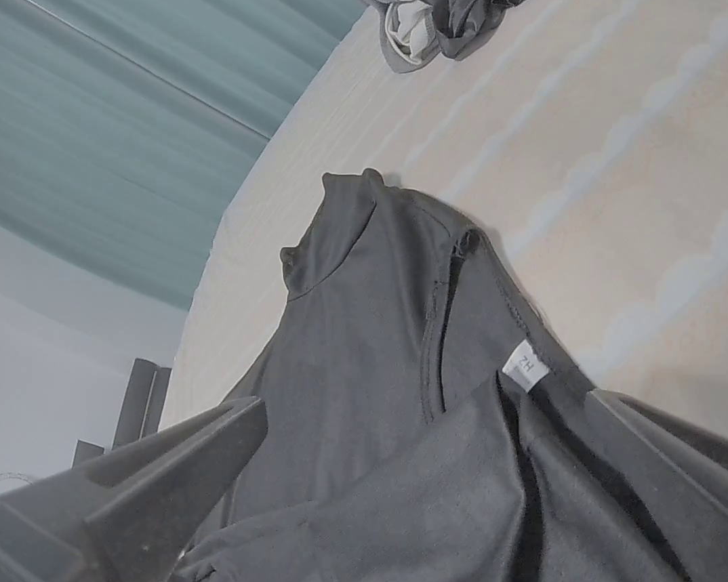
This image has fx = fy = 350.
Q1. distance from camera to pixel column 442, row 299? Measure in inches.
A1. 8.1 in

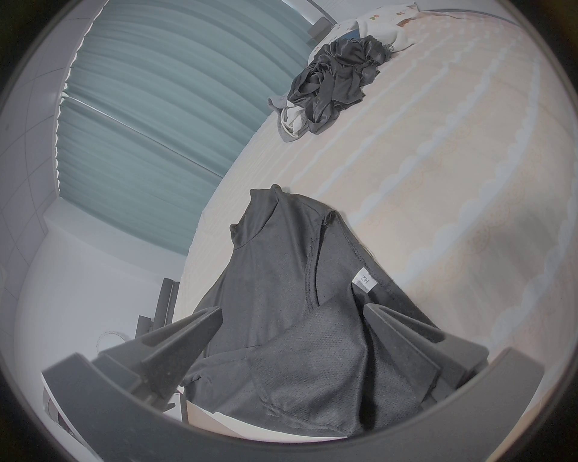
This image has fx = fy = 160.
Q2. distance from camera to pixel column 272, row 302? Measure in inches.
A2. 7.8 in

